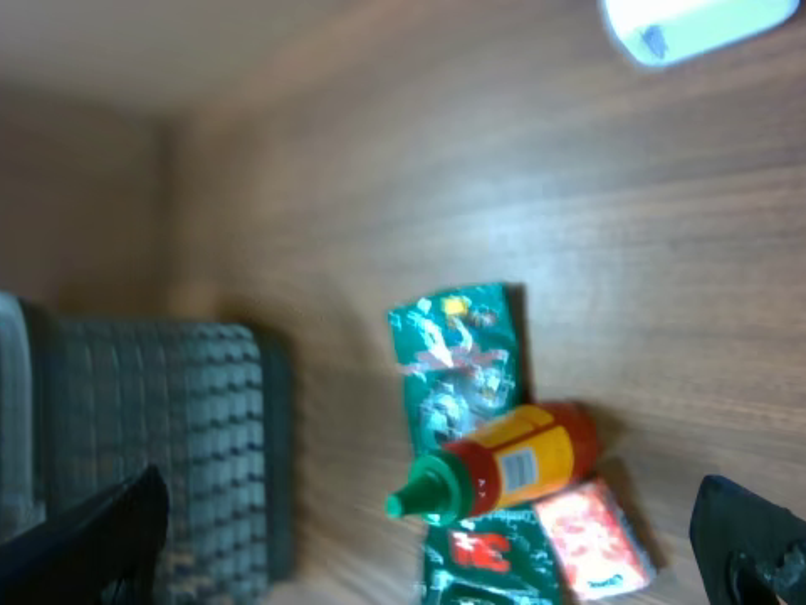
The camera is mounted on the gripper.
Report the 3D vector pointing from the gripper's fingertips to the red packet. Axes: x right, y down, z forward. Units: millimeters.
(121, 147, 271)
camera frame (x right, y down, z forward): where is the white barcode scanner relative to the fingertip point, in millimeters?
(139, -192, 220)
